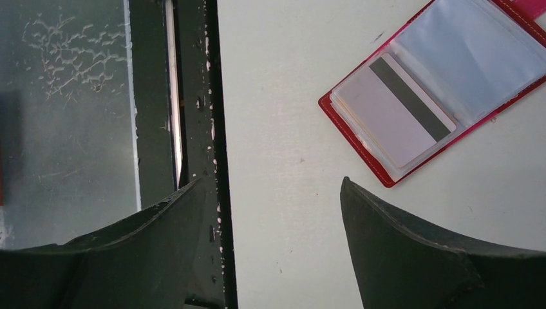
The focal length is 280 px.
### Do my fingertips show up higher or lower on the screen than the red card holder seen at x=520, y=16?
lower

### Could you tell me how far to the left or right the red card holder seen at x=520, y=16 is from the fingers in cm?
18.9cm to the right

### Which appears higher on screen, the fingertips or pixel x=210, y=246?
the fingertips

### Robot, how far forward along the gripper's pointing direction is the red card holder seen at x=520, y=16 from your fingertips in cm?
13.3cm

